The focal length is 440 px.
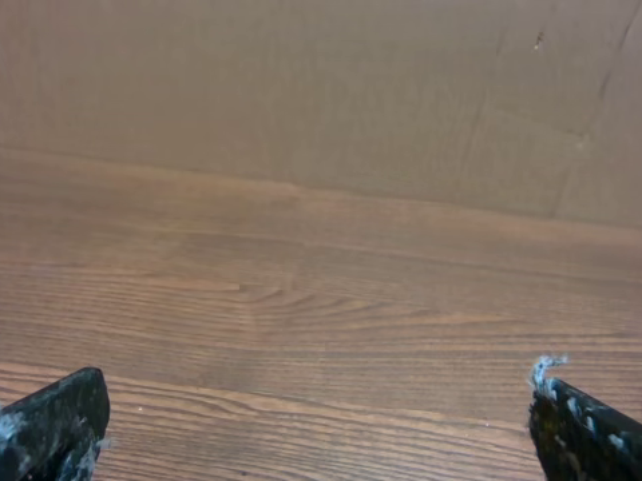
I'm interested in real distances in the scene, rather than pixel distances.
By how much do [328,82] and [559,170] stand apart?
1.117 ft

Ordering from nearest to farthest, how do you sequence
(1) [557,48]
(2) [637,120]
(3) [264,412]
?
(3) [264,412], (1) [557,48], (2) [637,120]

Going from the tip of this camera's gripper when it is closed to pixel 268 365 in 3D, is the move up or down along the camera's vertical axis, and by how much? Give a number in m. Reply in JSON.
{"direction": "down", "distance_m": 0.060}

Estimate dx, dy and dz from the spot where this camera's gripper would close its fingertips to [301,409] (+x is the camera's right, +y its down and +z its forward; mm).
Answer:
(-13, 81, 199)

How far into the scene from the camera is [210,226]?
0.496 m

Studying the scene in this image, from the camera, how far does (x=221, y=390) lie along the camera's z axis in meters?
0.301

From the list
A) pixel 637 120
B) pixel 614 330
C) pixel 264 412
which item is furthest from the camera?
pixel 637 120

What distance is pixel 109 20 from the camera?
54.0 centimetres

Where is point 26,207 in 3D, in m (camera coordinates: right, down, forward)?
(-0.331, -0.037, 0.489)

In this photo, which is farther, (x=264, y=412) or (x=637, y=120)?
(x=637, y=120)

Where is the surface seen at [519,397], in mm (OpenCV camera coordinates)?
(149, 118, 322)

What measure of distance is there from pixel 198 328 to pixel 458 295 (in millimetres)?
246

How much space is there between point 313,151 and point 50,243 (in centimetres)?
33.6

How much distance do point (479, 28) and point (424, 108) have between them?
0.111 meters

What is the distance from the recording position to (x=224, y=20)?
530 millimetres

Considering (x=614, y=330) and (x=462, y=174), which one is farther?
(x=462, y=174)

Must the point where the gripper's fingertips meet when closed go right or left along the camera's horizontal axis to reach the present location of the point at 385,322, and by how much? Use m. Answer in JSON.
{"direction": "right", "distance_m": 0.057}

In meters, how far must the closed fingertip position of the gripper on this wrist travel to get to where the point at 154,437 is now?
0.217

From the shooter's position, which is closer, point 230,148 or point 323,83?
point 323,83

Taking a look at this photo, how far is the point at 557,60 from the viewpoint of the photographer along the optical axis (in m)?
0.527

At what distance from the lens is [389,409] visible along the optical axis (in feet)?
0.990

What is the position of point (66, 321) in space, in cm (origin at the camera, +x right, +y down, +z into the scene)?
(-20.0, 6.4, 34.2)

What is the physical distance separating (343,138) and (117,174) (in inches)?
12.26

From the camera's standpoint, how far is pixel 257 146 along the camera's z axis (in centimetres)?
60.7

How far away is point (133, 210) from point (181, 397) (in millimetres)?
286

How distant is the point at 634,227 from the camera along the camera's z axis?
0.618m

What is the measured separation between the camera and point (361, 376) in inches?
12.79
